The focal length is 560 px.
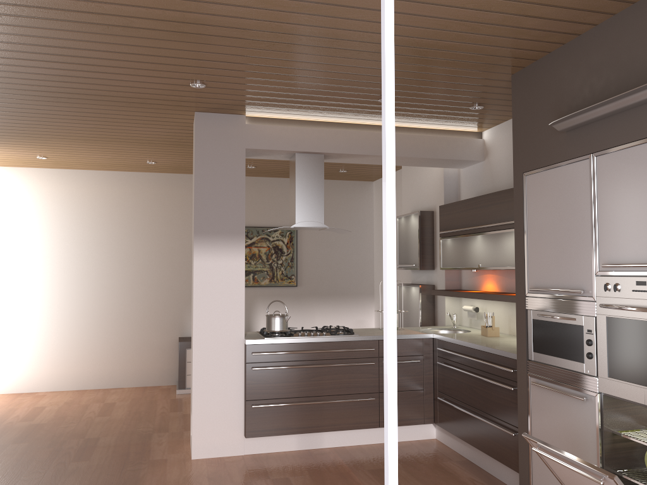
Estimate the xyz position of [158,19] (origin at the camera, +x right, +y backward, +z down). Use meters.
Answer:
(-0.83, -2.80, -1.12)

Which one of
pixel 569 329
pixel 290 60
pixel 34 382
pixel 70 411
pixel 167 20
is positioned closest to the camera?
pixel 167 20

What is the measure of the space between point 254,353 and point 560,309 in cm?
227

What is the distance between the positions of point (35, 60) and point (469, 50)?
257 centimetres

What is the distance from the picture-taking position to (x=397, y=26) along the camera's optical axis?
2884 mm

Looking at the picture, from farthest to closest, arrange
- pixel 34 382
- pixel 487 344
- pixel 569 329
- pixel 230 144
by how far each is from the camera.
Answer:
1. pixel 34 382
2. pixel 230 144
3. pixel 487 344
4. pixel 569 329

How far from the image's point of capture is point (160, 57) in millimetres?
3296

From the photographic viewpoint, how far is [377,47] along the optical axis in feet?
10.3

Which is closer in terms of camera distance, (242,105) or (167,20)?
(167,20)

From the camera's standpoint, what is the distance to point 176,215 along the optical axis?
7.21 metres

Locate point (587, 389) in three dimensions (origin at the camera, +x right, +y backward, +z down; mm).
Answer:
(1378, -2919, 769)

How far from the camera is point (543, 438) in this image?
10.8ft

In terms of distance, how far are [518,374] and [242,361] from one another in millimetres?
2079

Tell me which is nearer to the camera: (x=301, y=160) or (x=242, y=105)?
(x=242, y=105)

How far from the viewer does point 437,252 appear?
18.4ft

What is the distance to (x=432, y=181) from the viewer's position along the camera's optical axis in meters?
5.74

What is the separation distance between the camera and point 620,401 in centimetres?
287

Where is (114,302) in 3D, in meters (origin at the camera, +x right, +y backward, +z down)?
(-2.60, -6.96, 0.75)

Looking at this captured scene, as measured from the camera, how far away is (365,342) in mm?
4609

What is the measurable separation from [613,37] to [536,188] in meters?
0.93

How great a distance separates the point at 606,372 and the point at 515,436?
3.38ft

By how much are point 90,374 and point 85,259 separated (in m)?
1.41

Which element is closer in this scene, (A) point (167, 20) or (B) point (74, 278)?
(A) point (167, 20)
